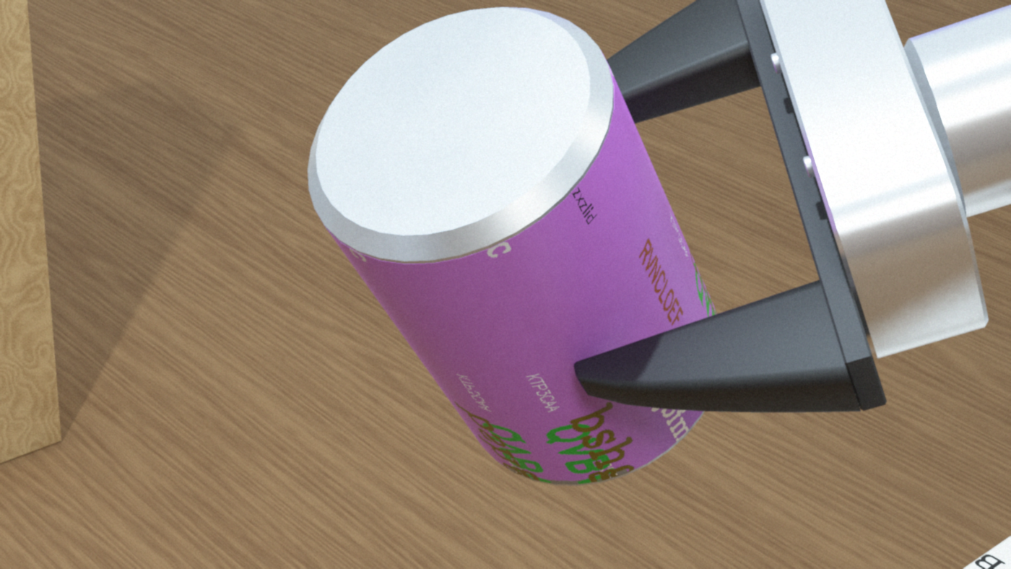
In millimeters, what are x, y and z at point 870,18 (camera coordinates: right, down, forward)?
(84, -61, 371)

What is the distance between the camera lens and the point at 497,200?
341 millimetres

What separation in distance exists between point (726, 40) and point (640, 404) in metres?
0.10

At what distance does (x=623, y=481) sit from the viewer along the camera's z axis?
212.5cm

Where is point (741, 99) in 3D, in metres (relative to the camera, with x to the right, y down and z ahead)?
(0.499, -0.392, 3.400)

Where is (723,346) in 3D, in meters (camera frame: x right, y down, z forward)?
(0.049, 0.014, 0.358)

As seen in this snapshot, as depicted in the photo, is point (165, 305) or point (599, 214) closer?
point (599, 214)

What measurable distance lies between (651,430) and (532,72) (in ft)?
0.33

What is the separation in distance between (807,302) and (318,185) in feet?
0.37

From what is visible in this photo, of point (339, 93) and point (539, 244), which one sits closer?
point (539, 244)

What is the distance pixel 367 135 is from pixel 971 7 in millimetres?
3964

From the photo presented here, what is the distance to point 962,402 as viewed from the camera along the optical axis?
92.87 inches

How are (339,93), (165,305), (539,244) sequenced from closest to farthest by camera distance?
1. (539,244)
2. (339,93)
3. (165,305)

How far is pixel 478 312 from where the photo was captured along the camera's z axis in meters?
0.36

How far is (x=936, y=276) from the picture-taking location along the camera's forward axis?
350 millimetres

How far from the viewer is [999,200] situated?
371 mm

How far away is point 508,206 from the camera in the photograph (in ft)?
1.11

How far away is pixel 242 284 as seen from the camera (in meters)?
2.54

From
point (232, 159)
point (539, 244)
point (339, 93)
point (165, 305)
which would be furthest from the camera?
point (232, 159)

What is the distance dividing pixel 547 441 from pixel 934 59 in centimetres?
13.1

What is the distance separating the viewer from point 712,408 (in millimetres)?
361

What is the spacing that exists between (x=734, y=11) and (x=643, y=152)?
0.07 m
